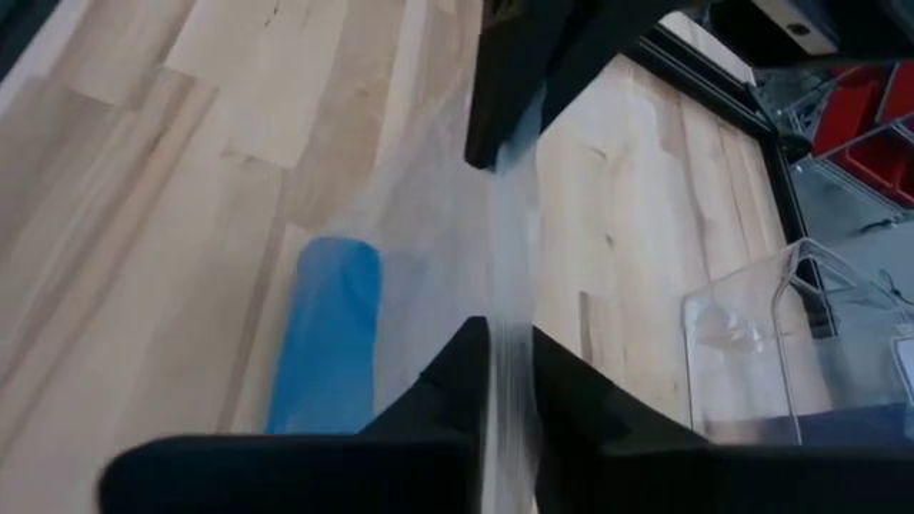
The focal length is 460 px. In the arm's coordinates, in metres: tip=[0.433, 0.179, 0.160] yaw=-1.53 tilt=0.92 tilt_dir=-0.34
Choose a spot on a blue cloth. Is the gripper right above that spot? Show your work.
Blue cloth: pixel (324, 376)
Going straight down, the gripper lands at: (343, 422)
Error right in the picture ≈ -0.012 m
Error up in the picture ≈ 0.022 m
Picture right, in the arm's axes = (cos(yaw), sin(yaw)) = (cos(-1.53), sin(-1.53)) = (0.041, -0.999)
Picture up, in the arm's axes = (-sin(yaw), cos(yaw)) = (0.999, 0.041)
Move = error right * picture right + error up * picture up = -0.012 * (0.041, -0.999) + 0.022 * (0.999, 0.041) = (0.021, 0.013) m
Goal = tip + move = (0.433, 0.179) + (0.021, 0.013) = (0.454, 0.192) m
Distance to move = sqrt(0.021^2 + 0.013^2) = 0.025 m
Lined up (within 0.02 m)? 0.025 >= 0.02, so no
